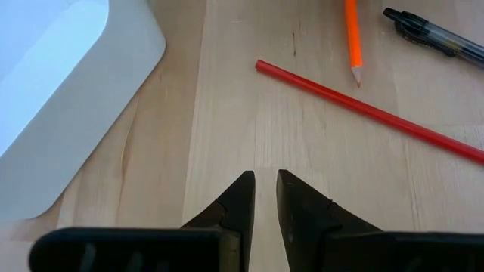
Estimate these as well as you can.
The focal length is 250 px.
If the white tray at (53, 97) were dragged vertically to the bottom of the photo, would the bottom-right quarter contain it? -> no
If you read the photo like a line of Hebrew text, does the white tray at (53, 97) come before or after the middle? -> after
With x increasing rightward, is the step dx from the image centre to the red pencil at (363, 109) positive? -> yes
